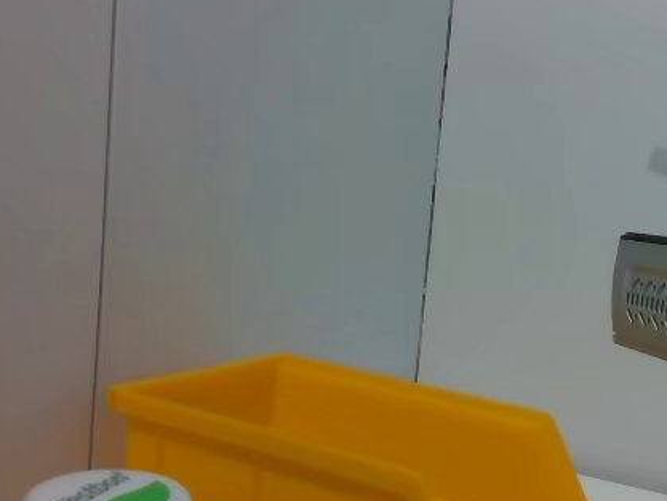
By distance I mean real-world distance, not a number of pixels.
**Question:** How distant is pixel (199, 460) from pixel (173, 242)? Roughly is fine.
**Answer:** 14 cm.

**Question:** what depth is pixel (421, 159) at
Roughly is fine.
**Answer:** 83 cm.

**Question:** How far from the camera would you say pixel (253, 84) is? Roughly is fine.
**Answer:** 61 cm.

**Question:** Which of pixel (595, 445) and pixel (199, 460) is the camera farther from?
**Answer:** Pixel (595, 445).

